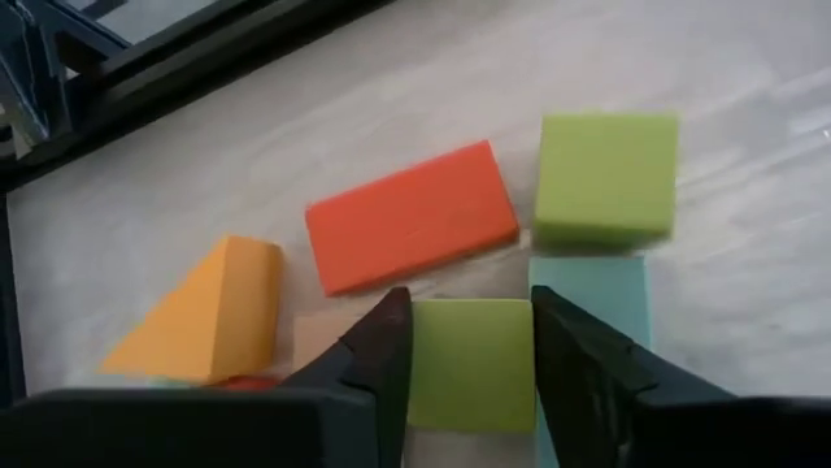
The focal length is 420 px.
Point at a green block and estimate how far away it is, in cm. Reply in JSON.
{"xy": [471, 385], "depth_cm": 9.9}
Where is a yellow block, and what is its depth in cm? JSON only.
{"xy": [200, 342], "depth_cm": 11.9}
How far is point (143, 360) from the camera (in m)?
0.123
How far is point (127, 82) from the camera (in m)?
0.168
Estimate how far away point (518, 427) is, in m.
0.096
